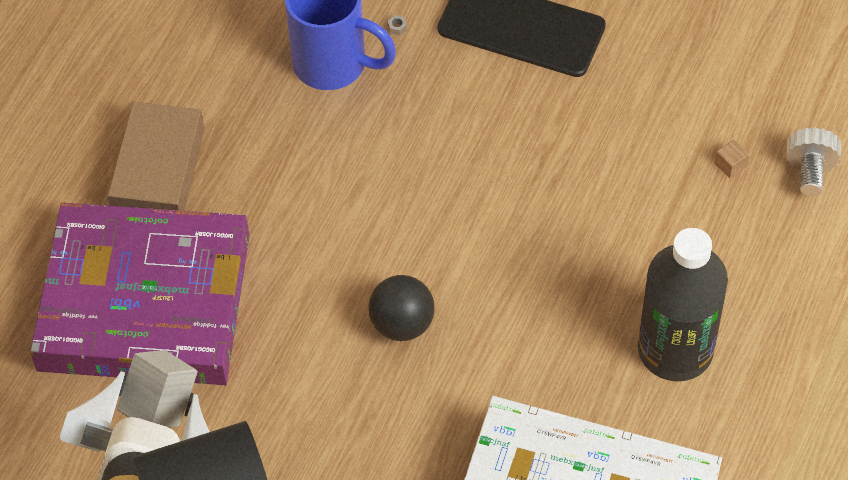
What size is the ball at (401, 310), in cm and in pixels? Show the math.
Real size: about 5.5 cm
Edge pixels: (401, 275), (401, 340)
Size in pixels = 340 - 275 = 65 px
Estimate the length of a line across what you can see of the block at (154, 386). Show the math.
Real size: about 4.9 cm
Edge pixels: (127, 377), (188, 397)
Size in pixels = sqrt((188 - 127)^2 + (397 - 377)^2) = 64 px
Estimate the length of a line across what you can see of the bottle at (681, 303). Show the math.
Real size: about 6.4 cm
Edge pixels: (644, 297), (721, 311)
Size in pixels = sqrt((721 - 644)^2 + (311 - 297)^2) = 78 px
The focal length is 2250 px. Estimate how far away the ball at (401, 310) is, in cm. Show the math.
Distance from the camera = focal length * real size / size in pixels = 2250 * 5.5 / 65 = 190.4 cm
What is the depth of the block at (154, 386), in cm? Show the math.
Distance from the camera = focal length * real size / size in pixels = 2250 * 4.9 / 64 = 172.3 cm
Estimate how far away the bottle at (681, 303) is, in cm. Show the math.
Distance from the camera = focal length * real size / size in pixels = 2250 * 6.4 / 78 = 184.6 cm
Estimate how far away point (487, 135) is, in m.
2.048
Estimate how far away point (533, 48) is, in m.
2.088
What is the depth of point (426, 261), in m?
1.980
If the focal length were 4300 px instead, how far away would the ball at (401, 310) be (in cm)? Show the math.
Distance from the camera = focal length * real size / size in pixels = 4300 * 5.5 / 65 = 363.8 cm
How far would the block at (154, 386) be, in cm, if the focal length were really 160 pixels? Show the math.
Distance from the camera = focal length * real size / size in pixels = 160 * 4.9 / 64 = 12.2 cm
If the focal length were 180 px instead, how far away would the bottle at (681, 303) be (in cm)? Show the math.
Distance from the camera = focal length * real size / size in pixels = 180 * 6.4 / 78 = 14.8 cm
